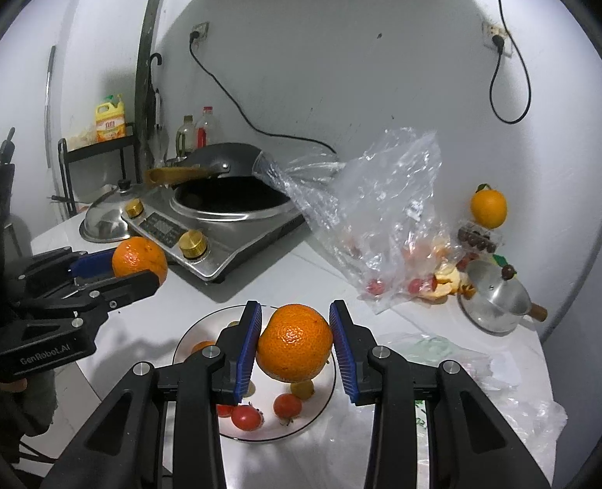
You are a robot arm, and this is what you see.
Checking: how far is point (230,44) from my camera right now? 0.581 m
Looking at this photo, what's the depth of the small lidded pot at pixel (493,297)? 0.304 m
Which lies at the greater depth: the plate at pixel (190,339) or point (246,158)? point (246,158)
